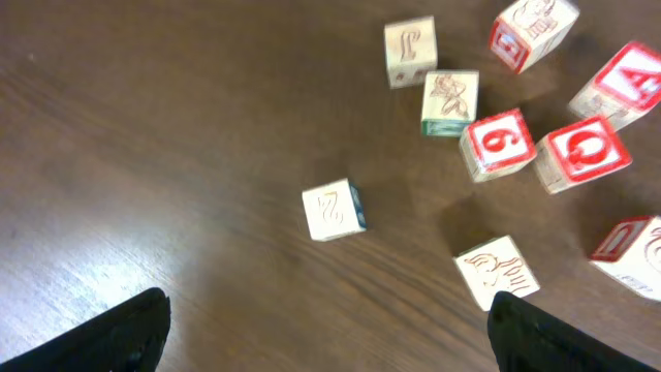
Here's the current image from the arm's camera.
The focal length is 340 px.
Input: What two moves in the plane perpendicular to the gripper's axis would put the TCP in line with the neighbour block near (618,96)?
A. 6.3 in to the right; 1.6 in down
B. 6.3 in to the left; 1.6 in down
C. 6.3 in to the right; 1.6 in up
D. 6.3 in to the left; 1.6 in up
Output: C. 6.3 in to the right; 1.6 in up
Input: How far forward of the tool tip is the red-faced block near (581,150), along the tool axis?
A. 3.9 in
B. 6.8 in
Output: A. 3.9 in
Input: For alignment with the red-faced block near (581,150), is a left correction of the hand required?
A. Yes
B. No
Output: B. No
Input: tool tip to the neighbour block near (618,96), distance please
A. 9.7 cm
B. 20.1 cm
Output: B. 20.1 cm
